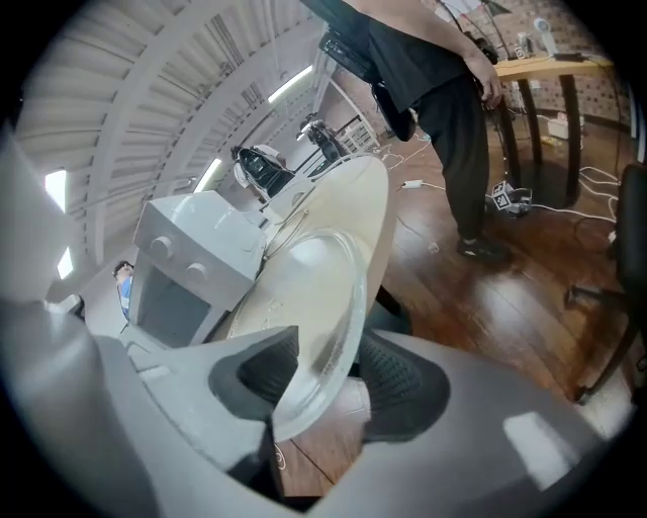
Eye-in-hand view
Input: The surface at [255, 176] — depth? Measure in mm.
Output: 1031 millimeters
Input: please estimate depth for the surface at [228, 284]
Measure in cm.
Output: 22.6 centimeters
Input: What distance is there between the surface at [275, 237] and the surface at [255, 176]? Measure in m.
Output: 0.916 meters
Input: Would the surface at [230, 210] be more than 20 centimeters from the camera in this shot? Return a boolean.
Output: true
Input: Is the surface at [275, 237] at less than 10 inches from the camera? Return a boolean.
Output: false
